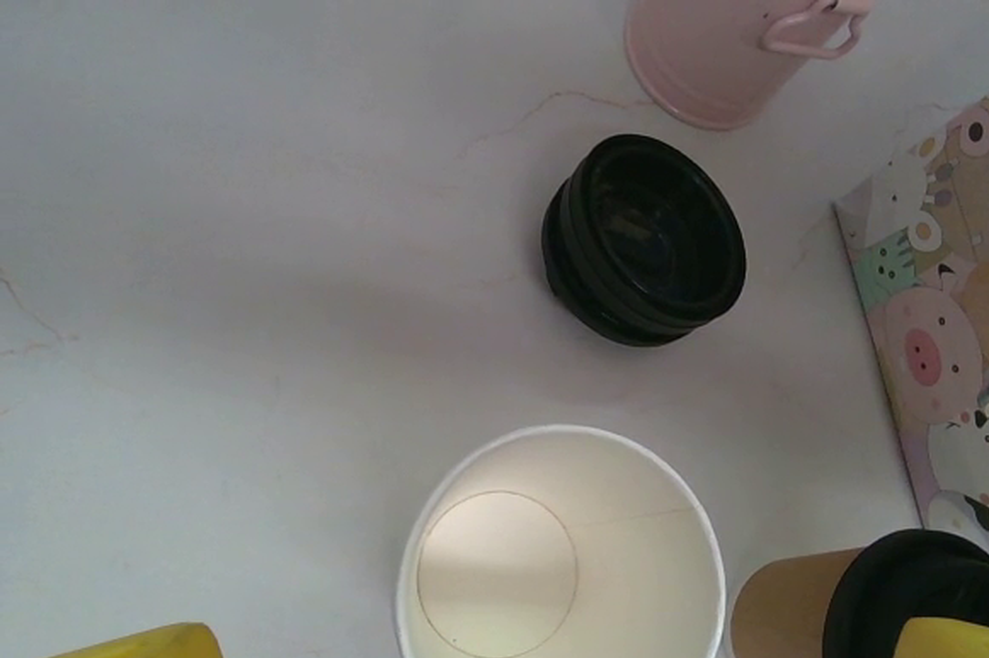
Q1. Answer right or left: where is the cartoon-printed box near 966,237 relative to the pink cup near 708,60 in the photo?
A1. right

Q2. To get the pink cup near 708,60 onto the cartoon-printed box near 966,237, is the required image direction down or up?
A2. down

Q3. Assess: does a 30 in forward motion of the gripper leave the fingertips short of the pink cup near 708,60?
A3. no

